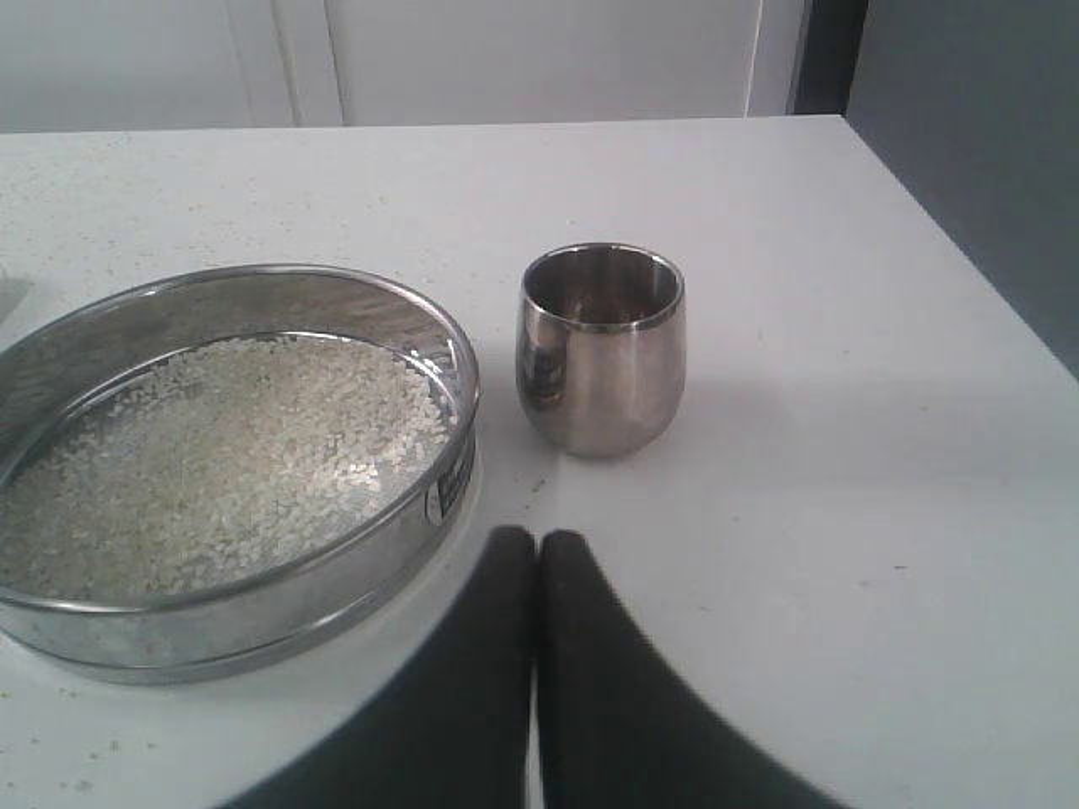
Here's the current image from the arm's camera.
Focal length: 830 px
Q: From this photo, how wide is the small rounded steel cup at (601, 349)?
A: Somewhere near 7.1 centimetres.
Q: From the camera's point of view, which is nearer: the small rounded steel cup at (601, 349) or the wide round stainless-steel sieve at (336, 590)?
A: The wide round stainless-steel sieve, I think.
